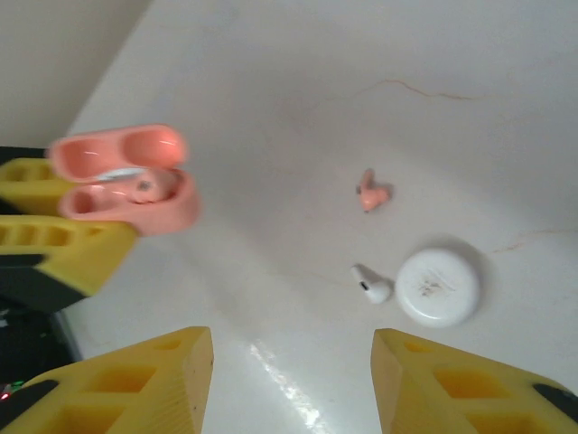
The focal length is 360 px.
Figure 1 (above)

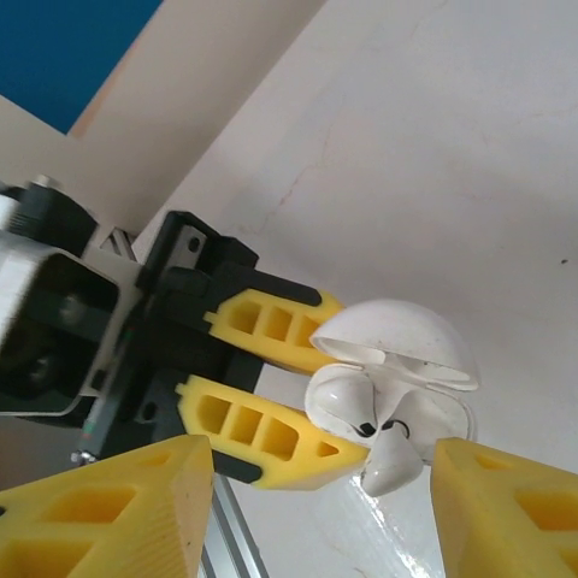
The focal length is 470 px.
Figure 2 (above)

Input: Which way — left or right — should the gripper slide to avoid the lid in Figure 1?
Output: right
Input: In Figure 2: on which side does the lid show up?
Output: right
